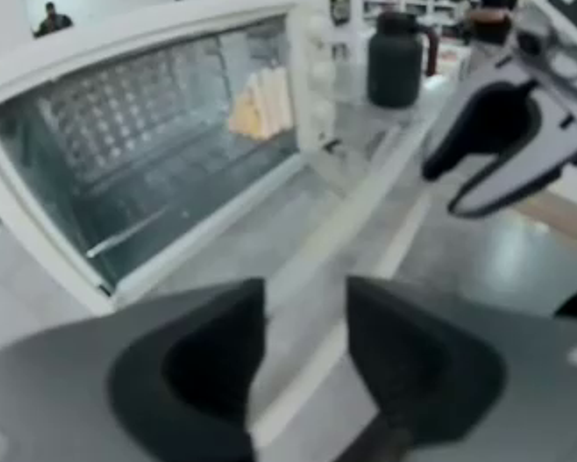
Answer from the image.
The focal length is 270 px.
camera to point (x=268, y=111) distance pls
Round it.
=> About 12 in.
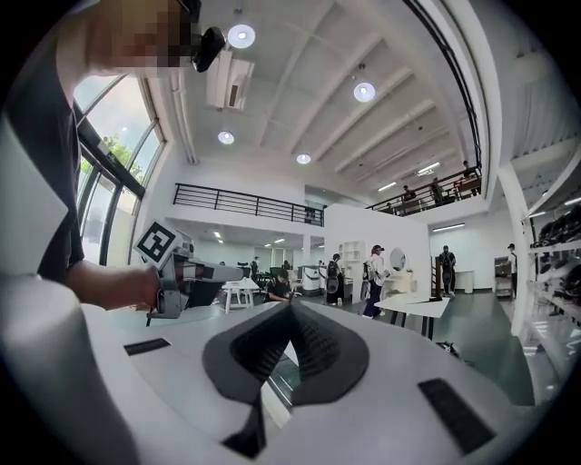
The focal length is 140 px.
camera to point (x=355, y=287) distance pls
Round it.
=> About 148 in.
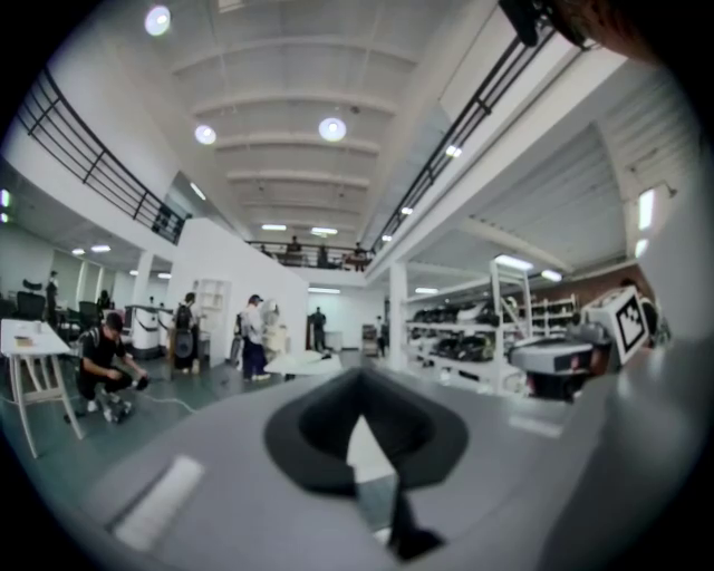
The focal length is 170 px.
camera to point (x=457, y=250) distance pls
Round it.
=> About 123 in.
